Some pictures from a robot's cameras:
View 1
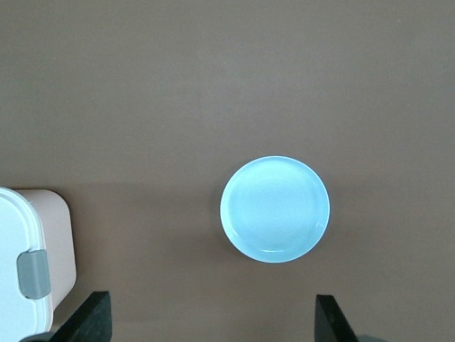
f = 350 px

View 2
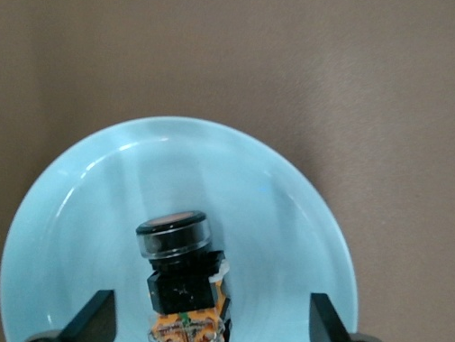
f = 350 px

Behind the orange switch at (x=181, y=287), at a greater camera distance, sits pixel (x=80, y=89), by 3.6cm.
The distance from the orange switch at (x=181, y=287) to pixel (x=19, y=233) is 9.3cm.
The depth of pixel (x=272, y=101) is 18.3cm.
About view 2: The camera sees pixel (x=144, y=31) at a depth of 19.2cm.
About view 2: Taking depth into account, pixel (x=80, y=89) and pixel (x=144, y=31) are 4.8cm apart.
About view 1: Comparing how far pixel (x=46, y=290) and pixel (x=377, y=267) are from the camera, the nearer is pixel (x=46, y=290).
